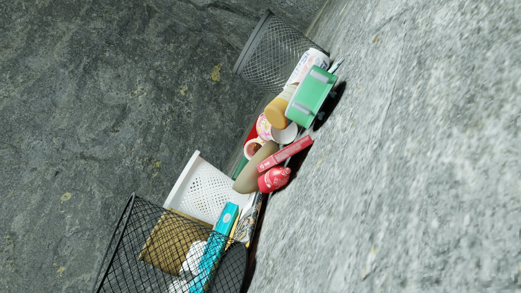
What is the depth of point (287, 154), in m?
0.757
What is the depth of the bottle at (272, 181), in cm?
75.6
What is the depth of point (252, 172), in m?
0.868
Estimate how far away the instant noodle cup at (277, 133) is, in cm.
95.3
